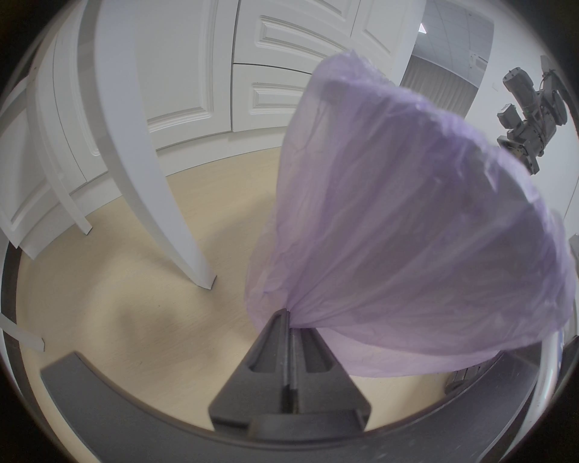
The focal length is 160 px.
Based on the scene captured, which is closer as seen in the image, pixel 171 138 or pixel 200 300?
pixel 200 300

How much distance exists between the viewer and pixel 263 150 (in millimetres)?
506

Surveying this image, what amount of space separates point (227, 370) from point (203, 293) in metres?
0.111

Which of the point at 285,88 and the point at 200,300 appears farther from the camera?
the point at 285,88

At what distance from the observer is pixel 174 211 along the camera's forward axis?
0.103 metres

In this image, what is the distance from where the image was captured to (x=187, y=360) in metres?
0.144

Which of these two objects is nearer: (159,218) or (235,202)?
(159,218)

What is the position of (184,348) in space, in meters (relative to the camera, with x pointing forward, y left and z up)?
(0.152, 0.138, -0.153)

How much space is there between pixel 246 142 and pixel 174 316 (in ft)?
1.591

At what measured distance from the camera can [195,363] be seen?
144 millimetres

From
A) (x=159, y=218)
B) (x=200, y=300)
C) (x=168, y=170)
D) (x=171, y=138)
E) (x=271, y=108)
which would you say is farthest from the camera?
(x=271, y=108)

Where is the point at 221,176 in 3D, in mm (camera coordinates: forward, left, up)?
(381, 180, 147)

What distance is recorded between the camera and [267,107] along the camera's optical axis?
38.2 centimetres

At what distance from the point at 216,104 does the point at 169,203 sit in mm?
367

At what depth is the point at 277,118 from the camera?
16.92 inches

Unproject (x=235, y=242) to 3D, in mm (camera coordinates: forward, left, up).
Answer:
(269, 95, -17)

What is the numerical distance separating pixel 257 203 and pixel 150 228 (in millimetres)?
257

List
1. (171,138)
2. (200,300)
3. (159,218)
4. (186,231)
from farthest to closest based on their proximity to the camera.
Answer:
(171,138) → (200,300) → (186,231) → (159,218)

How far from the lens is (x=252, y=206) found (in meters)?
0.333

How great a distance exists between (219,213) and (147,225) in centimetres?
22.2

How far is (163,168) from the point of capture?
333 millimetres

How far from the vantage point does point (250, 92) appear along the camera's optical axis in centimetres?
32.0

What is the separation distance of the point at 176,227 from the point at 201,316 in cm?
14.5
